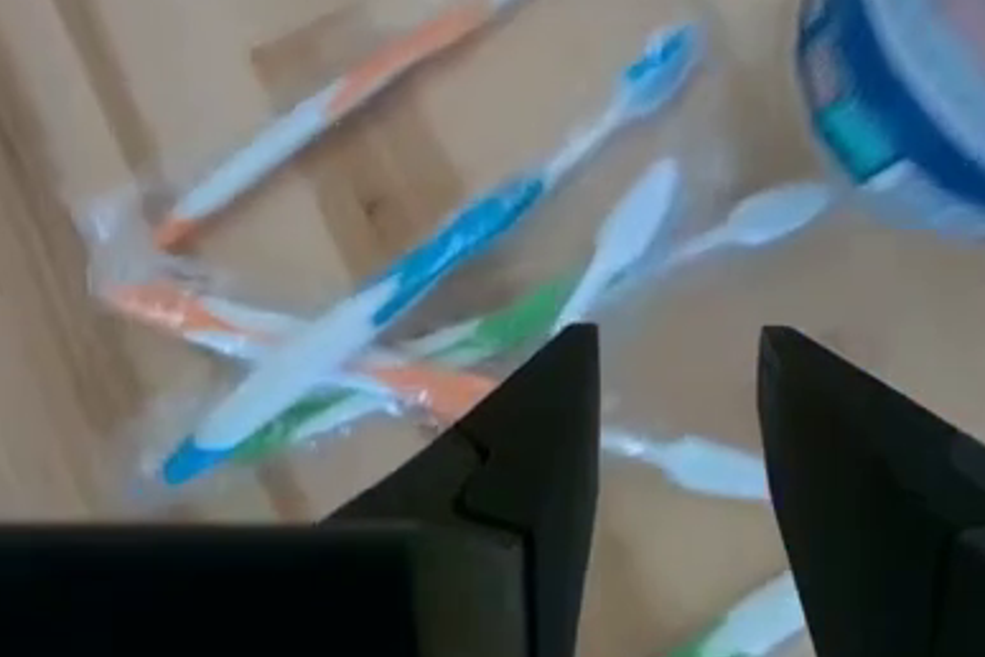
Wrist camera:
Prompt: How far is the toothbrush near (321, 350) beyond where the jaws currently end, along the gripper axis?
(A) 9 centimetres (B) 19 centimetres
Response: (A)

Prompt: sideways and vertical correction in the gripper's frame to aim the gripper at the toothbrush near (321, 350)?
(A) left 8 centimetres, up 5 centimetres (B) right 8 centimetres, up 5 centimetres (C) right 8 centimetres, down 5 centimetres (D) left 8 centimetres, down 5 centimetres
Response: (D)

